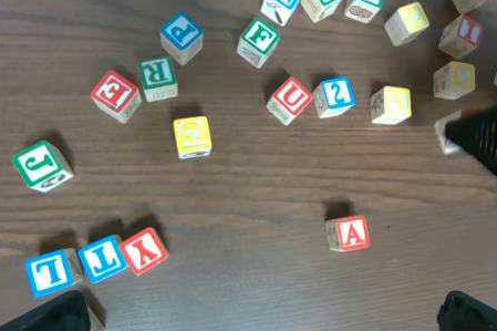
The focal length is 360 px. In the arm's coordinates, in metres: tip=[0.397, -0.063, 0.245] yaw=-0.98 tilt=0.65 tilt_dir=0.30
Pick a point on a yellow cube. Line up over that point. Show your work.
Yellow cube: pixel (193, 134)
Where the gripper would land: (201, 263)
Error right in the picture ~ -0.013 m
Error up in the picture ~ 0.113 m
Picture right, in the arm's axes = (cos(yaw), sin(yaw)) = (cos(-0.98), sin(-0.98)) = (0.557, -0.830)
Picture up, in the arm's axes = (-sin(yaw), cos(yaw)) = (0.830, 0.557)
Move = error right * picture right + error up * picture up = -0.013 * (0.557, -0.830) + 0.113 * (0.830, 0.557) = (0.087, 0.074) m
Goal = tip + move = (0.397, -0.063) + (0.087, 0.074) = (0.484, 0.011) m
Length of the move = sqrt(0.087**2 + 0.074**2) = 0.114 m
Already lined up (within 0.02 m)? 0.114 >= 0.02, so no
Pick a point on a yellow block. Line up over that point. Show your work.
Yellow block: pixel (411, 12)
Where the gripper would land: (201, 263)
Error right in the picture ~ 0.212 m
Error up in the picture ~ 0.265 m
Picture right, in the arm's axes = (cos(yaw), sin(yaw)) = (cos(-0.98), sin(-0.98)) = (0.557, -0.830)
Picture up, in the arm's axes = (-sin(yaw), cos(yaw)) = (0.830, 0.557)
Move = error right * picture right + error up * picture up = 0.212 * (0.557, -0.830) + 0.265 * (0.830, 0.557) = (0.338, -0.028) m
Goal = tip + move = (0.397, -0.063) + (0.338, -0.028) = (0.735, -0.091) m
Length of the move = sqrt(0.338**2 + (-0.028)**2) = 0.339 m
Already lined up (within 0.02 m)? 0.339 >= 0.02, so no
